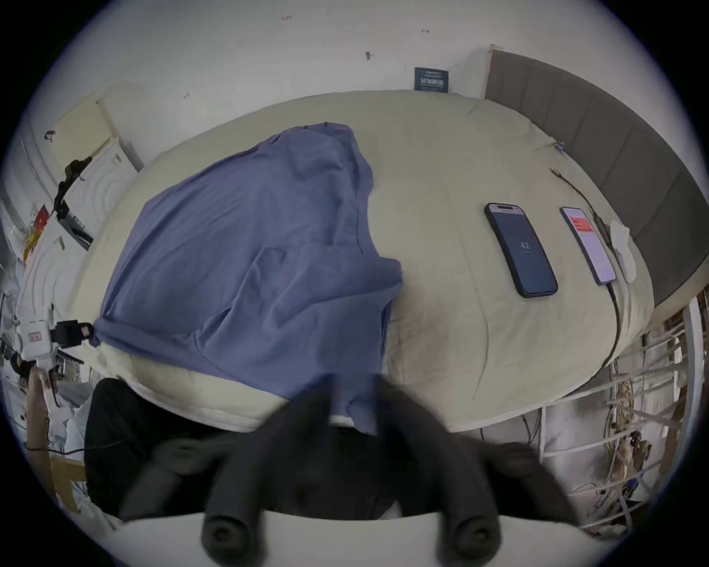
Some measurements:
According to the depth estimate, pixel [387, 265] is 0.209 m from the camera.
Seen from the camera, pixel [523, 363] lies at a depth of 0.167 m.
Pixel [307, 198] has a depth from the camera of 0.291 m.
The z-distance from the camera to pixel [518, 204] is 0.260 m.
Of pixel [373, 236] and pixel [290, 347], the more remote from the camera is pixel [373, 236].
